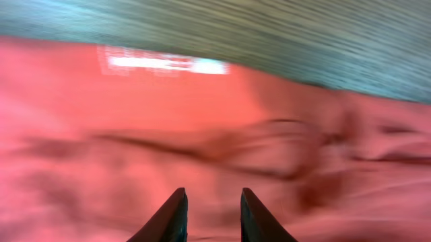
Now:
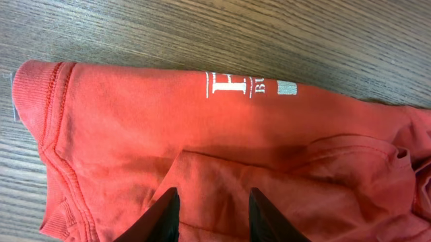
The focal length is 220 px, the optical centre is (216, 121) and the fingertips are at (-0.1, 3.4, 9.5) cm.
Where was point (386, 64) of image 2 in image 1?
[375, 43]
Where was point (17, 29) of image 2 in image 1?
out of view
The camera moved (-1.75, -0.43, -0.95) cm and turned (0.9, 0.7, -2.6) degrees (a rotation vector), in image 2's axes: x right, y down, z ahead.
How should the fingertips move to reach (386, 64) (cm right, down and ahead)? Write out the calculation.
Same point in image 1: (375, 43)
Lens distortion: small, but the parallax is too slight for a reliable depth
Depth by eye ≈ 16.7 cm
Right of the camera ≈ 13.2 cm
Down from the camera ≈ -4.4 cm
From the fingertips = (right, down, depth) - fingertips = (13.2, -4.4, 16.7) - (-0.1, 3.4, 9.5) = (13.3, -7.8, 7.2) cm
Would closing now pinch that exact spot? no
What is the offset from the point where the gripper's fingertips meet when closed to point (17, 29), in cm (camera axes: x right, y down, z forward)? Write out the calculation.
Same point in image 1: out of view, so can't triangulate
Depth by eye ≈ 13.1 cm
Right of the camera ≈ -12.0 cm
Down from the camera ≈ -5.5 cm
From the fingertips = (right, down, depth) - fingertips = (-12.0, -5.5, 13.1) - (-0.1, 3.4, 9.5) = (-11.9, -8.9, 3.6) cm
Would closing now pinch that exact spot? no
